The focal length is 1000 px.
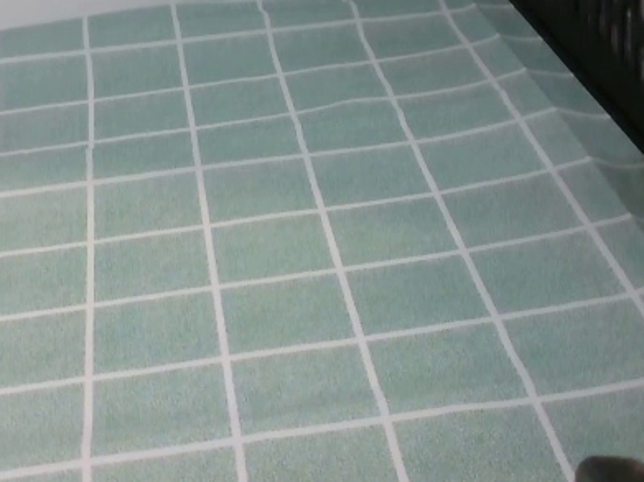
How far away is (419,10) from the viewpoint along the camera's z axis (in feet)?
1.845

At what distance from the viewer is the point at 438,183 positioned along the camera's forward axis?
16.94 inches

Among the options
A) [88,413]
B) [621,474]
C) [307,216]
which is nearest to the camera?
[621,474]

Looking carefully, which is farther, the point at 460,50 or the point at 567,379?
the point at 460,50

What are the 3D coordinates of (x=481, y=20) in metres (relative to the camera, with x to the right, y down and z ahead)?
(0.085, -0.118, 0.548)

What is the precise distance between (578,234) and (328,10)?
0.769ft

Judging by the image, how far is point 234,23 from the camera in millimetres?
559

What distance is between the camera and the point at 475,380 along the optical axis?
33.5 cm

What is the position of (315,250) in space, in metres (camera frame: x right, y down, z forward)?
(-0.003, 0.004, 0.399)

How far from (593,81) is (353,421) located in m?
0.236

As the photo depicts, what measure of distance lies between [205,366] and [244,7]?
287mm

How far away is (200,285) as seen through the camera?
384 mm

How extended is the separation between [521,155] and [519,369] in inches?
5.22

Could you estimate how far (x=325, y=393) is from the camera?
1.097ft

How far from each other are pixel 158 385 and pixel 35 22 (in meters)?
0.304

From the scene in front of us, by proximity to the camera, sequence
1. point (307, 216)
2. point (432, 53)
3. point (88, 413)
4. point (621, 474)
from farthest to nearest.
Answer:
1. point (432, 53)
2. point (307, 216)
3. point (88, 413)
4. point (621, 474)

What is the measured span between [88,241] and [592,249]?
20.0 centimetres

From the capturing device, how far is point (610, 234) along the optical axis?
39.3cm

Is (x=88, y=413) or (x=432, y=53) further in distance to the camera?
(x=432, y=53)

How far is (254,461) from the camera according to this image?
312 millimetres

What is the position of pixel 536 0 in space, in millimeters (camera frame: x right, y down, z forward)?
(111, -125, 538)

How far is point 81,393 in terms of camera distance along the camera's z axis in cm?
34.0

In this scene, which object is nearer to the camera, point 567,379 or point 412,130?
point 567,379
